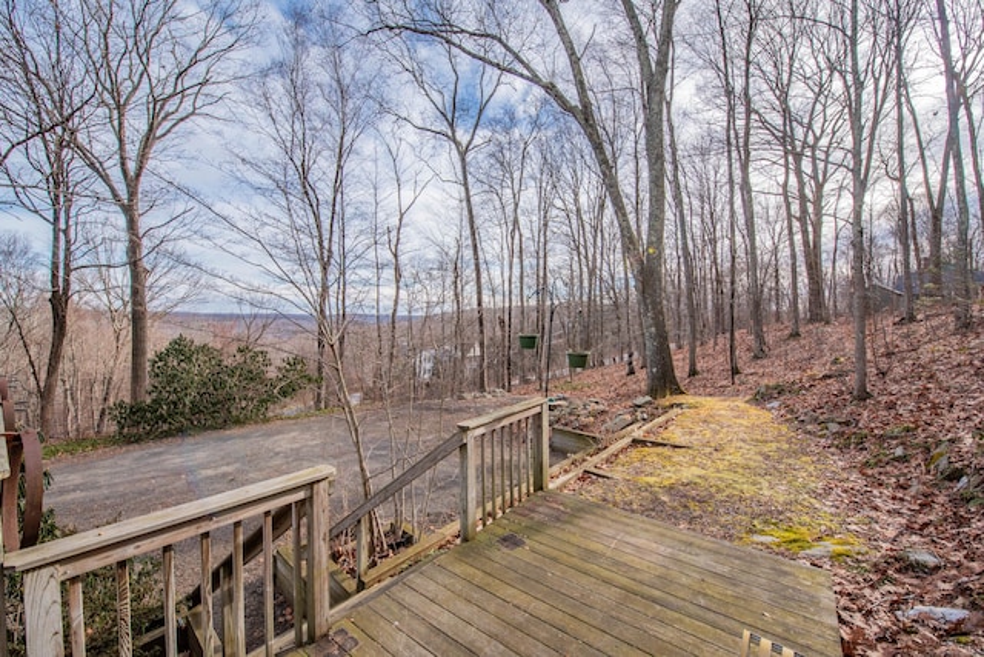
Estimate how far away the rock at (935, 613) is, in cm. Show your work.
Edge pixels: (901, 611), (968, 618)
Actual span ≈ 33.9 cm
Span in pixels = √((968 - 901)² + (618 - 611)²) = 67 px
Focal length ≈ 410 px
Distance = focal length × actual span / span in pixels = 410 × 33.9 / 67 = 207.4 cm
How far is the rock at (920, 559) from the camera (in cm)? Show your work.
Edge pixels: (902, 556), (942, 563)
Actual span ≈ 24.5 cm
Span in pixels = √((942 - 902)² + (563 - 556)²) = 41 px
Distance = focal length × actual span / span in pixels = 410 × 24.5 / 41 = 245.0 cm
